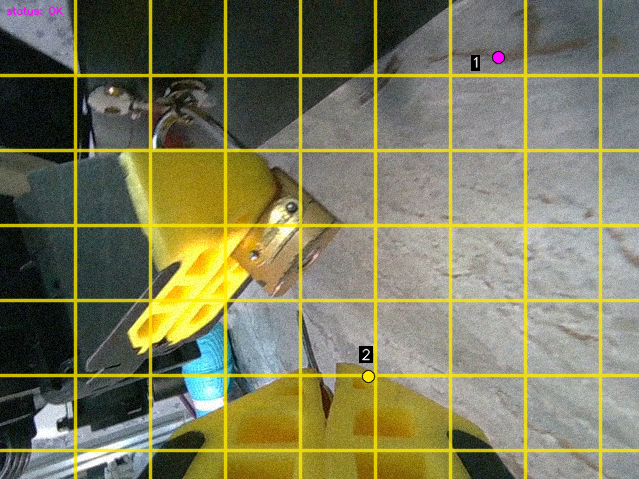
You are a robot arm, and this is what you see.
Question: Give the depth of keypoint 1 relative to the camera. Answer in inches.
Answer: 3.5 inches

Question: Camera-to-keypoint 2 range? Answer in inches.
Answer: 3.3 inches

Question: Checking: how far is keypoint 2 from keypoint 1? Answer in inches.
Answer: 3.1 inches

